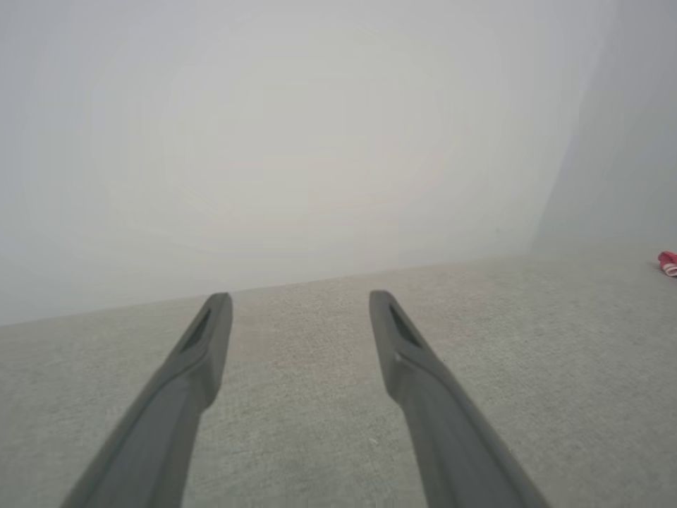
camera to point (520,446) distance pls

0.190m

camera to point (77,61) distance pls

0.281m

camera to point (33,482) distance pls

0.156m

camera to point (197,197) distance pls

0.387m

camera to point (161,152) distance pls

0.350m

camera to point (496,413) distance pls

0.206m

